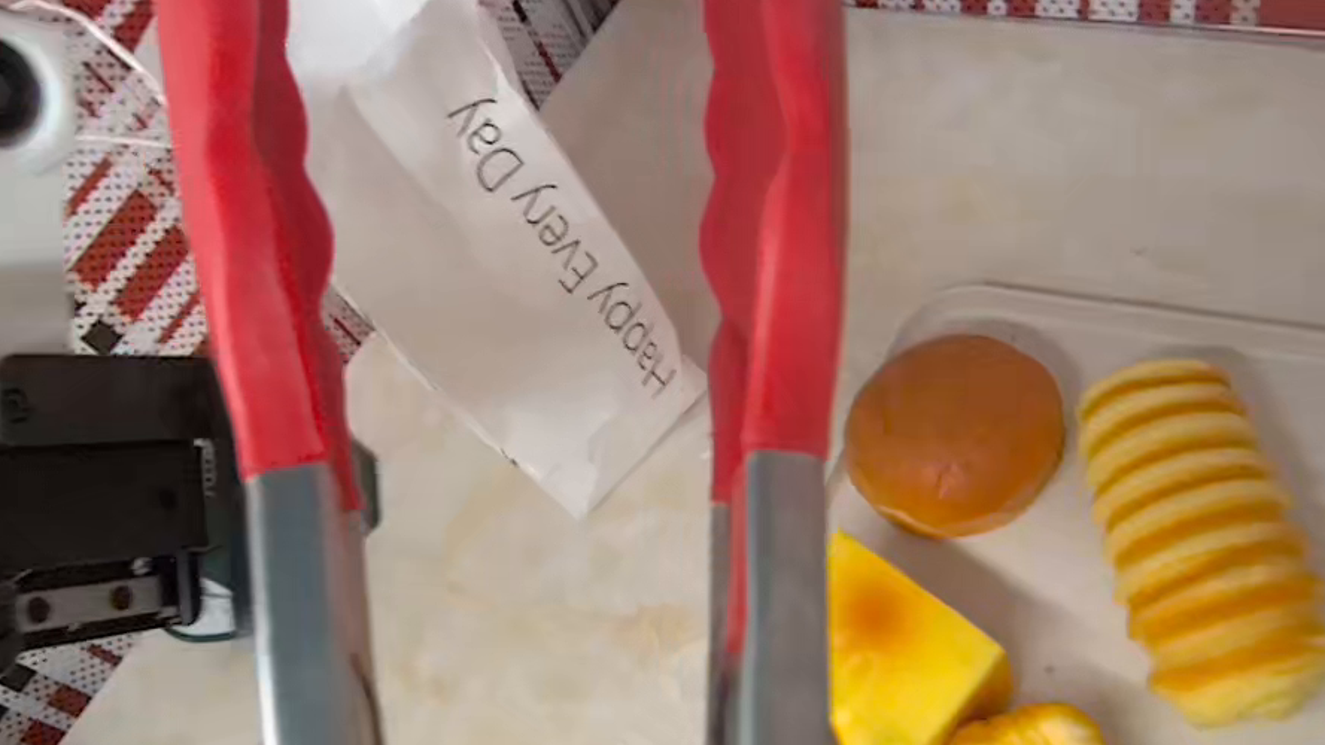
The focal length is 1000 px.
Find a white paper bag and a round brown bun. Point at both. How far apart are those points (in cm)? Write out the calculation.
White paper bag: pixel (485, 264), depth ≈ 46.4 cm
Round brown bun: pixel (962, 407), depth ≈ 45.1 cm
Offset in the image plane ≈ 22.4 cm
Depth offset = 46.4 - 45.1 = 1.3 cm
Distance = sqrt(offset in the image plane^2 + depth offset^2) = sqrt(22.4^2 + 1.3^2) = 22.4 cm
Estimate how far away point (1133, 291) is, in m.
0.49
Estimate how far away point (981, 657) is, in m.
0.39
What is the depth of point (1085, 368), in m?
0.48
